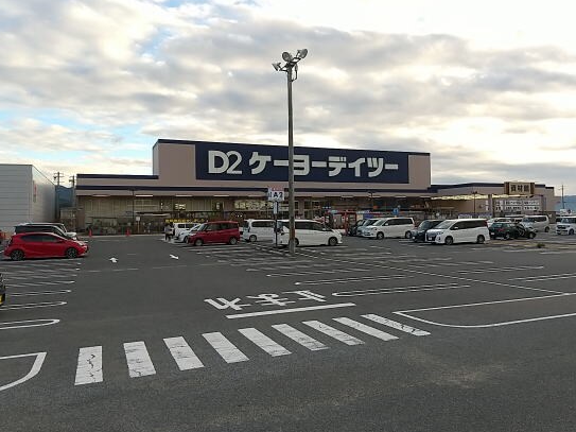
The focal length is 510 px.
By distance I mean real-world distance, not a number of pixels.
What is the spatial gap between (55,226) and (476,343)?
107 feet

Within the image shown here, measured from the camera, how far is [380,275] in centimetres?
1751

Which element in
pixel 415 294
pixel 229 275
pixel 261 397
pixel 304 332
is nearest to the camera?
pixel 261 397

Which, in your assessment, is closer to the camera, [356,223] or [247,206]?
[356,223]

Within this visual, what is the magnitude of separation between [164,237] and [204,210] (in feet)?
56.8

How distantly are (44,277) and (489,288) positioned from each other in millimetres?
15029

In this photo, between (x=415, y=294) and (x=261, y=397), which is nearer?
(x=261, y=397)

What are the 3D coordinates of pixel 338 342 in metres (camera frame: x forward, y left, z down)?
(8.26, -0.82, 2.03)

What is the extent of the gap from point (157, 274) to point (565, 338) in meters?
14.3

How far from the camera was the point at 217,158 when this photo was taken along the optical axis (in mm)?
66231

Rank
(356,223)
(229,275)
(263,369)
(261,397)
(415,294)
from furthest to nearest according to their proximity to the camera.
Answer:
(356,223), (229,275), (415,294), (263,369), (261,397)

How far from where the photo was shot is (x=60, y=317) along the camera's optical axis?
11.0m

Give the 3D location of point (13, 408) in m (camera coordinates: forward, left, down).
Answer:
(5.63, 2.93, 2.05)

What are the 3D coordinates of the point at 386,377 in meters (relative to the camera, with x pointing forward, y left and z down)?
(6.33, -1.22, 1.99)

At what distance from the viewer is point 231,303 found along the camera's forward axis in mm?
12320

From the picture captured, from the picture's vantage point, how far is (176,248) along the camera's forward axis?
34.0m

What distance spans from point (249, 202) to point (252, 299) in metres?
57.1

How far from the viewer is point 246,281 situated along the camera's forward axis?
1653 cm

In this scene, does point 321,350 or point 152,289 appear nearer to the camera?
point 321,350

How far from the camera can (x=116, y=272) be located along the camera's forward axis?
2006 cm

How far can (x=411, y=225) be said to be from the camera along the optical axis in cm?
4367

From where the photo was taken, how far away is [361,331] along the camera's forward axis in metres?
9.00

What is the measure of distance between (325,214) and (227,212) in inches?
530
